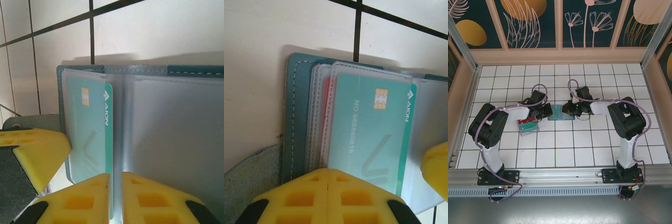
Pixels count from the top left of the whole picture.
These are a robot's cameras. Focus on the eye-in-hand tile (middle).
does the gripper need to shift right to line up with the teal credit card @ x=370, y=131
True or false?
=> true
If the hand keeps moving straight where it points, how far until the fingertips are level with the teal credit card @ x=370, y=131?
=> about 18 mm
